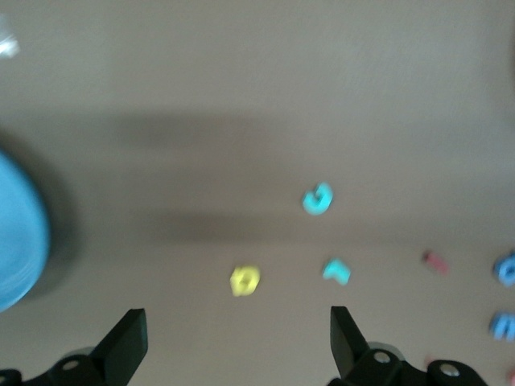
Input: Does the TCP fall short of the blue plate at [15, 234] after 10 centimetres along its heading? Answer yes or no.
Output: yes
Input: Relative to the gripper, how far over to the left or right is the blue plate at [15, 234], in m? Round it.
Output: left by 0.23 metres
